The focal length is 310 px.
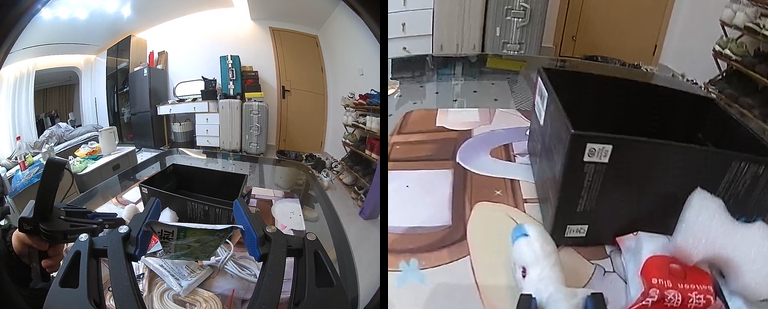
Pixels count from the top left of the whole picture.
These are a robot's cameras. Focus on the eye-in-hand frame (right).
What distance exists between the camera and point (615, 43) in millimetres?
2506

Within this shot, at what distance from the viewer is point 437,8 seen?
153.6 cm

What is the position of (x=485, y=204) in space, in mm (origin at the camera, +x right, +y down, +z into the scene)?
(-62, 33, 203)

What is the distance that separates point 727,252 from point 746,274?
0.017 metres

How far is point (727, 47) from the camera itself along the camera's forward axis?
5.291ft

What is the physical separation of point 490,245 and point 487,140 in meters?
0.124

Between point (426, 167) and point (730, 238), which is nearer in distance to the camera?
point (730, 238)

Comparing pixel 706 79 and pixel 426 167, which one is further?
pixel 706 79

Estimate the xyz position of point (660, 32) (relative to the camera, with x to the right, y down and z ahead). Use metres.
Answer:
(0.719, -1.097, 2.533)

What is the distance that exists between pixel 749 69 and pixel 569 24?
1.385 m

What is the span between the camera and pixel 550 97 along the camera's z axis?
19.0 centimetres

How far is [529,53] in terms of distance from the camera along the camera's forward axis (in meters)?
1.870

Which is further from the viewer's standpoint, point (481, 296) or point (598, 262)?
point (598, 262)

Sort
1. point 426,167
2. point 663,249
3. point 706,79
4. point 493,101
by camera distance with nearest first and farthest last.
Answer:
1. point 663,249
2. point 426,167
3. point 493,101
4. point 706,79

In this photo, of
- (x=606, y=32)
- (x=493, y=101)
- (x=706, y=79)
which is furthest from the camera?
(x=606, y=32)

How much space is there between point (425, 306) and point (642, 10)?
2674 mm

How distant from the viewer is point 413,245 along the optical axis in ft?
0.525

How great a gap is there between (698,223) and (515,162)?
155 mm

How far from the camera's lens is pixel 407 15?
1502 mm

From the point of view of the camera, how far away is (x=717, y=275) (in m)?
0.153

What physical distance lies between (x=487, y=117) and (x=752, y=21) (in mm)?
1684

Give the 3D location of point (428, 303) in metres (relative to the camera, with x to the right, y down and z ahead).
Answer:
(-0.076, 0.072, 0.131)

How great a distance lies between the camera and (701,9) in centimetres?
213.8
